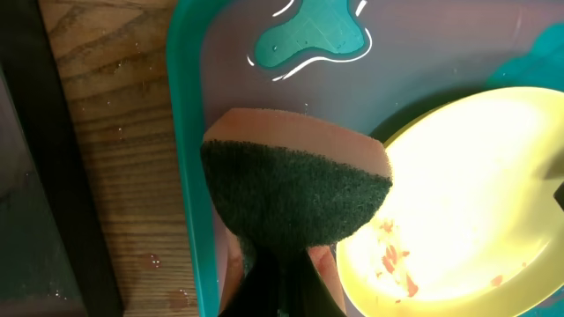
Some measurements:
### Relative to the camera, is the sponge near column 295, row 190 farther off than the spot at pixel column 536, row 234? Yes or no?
no

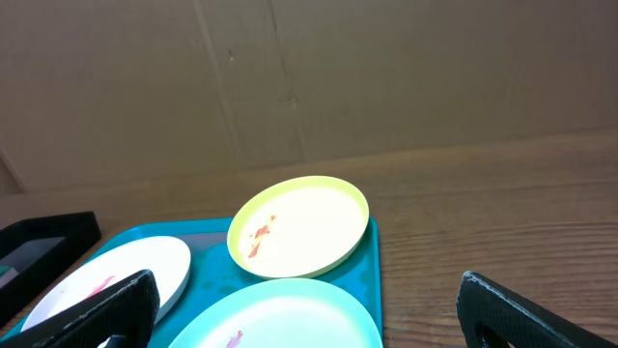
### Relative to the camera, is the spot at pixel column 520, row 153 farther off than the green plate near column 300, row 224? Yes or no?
yes

